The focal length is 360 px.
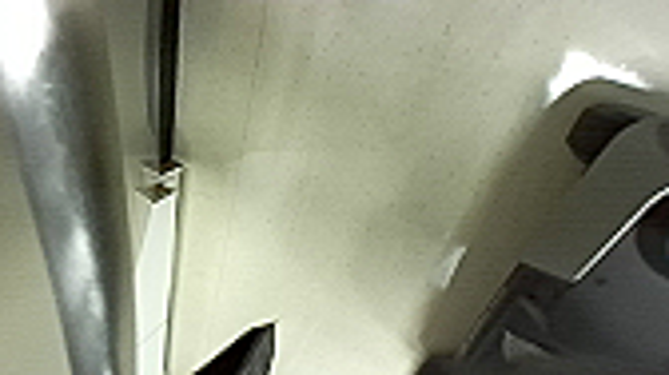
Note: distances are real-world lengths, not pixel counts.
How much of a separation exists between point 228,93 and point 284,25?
19.4 centimetres

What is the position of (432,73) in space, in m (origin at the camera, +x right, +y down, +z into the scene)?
(0.169, -0.195, 0.618)

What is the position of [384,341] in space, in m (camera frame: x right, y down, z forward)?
(0.122, 0.373, 0.871)

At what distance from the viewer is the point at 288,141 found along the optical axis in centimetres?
77.1

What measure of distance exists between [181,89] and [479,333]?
2.494ft

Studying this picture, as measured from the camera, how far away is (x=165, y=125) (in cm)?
83.3

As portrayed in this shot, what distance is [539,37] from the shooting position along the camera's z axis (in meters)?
0.541

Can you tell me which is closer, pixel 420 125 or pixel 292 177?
pixel 420 125

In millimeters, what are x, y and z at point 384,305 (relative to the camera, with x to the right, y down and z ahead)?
(116, 271, 828)

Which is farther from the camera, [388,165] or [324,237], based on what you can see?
[324,237]

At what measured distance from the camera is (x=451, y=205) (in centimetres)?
68.0

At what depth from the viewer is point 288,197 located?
0.828m

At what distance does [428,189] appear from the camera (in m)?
0.689

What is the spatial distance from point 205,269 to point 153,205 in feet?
0.904

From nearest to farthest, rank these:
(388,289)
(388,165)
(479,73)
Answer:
(479,73) → (388,165) → (388,289)

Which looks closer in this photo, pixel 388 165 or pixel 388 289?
pixel 388 165

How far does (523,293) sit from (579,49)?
368 millimetres

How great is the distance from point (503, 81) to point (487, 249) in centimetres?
30.7

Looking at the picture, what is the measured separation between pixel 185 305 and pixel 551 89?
114.4cm

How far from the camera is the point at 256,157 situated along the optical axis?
2.684ft

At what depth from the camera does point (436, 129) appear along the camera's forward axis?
644mm

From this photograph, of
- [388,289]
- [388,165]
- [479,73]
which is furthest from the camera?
[388,289]

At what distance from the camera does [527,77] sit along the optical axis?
56.3 centimetres
